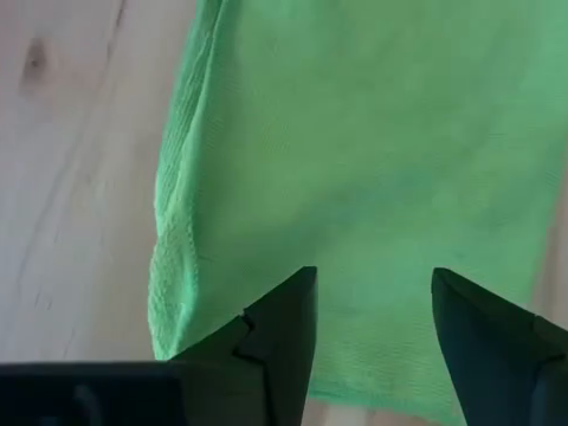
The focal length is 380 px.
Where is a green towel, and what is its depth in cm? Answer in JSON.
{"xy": [373, 178], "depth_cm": 18.8}
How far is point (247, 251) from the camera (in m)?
0.17
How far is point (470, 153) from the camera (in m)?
0.20
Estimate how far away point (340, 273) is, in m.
0.18
